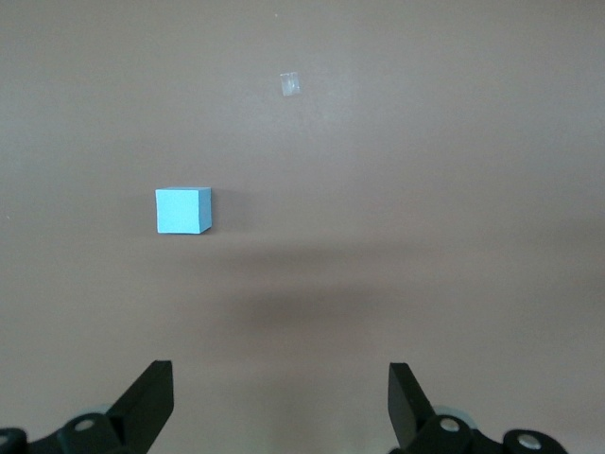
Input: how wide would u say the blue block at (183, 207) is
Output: I'd say 7.2 centimeters.
